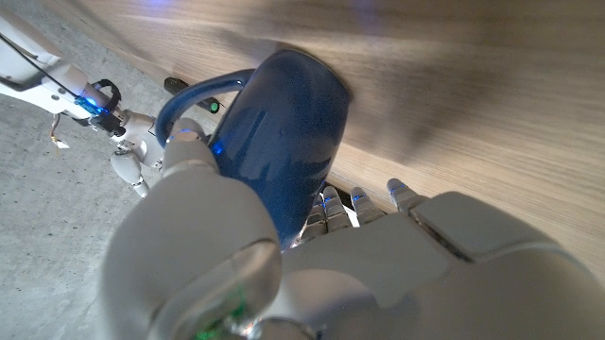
**Would you say the point at column 477, row 37 is behind the point at column 508, row 143, depth-wise, from the camera's view?**
no

**I need to know: is the point at column 334, row 21 over 60 mm from the camera?**
yes

**Which is the closer of the two, the point at column 68, row 167 or the point at column 347, row 174?**
point at column 347, row 174

**Estimate the camera's range to the point at column 465, row 91. I need it in millimeters. Number only.**
87

**What's the 3D distance the point at column 508, row 143 to the point at column 68, row 167? I need it in millimeters. Number only.**
1019

**For this image, determine the depth of the point at column 512, row 78. I need it in millimeters. Number only.**
73

